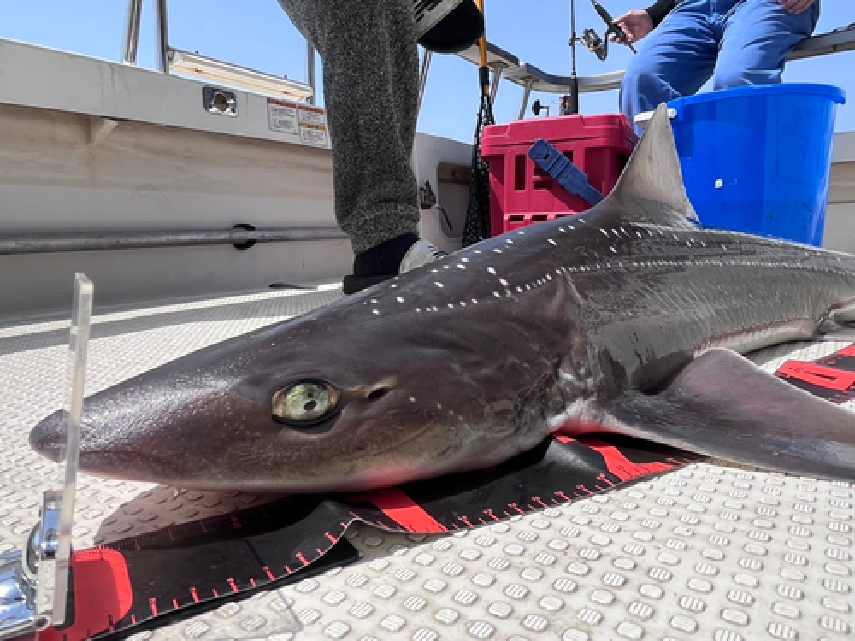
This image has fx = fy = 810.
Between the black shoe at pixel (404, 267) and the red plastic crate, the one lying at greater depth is the red plastic crate.
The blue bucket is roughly 0.31 m across.
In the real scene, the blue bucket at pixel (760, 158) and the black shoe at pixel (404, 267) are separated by 0.69 m, point to point.
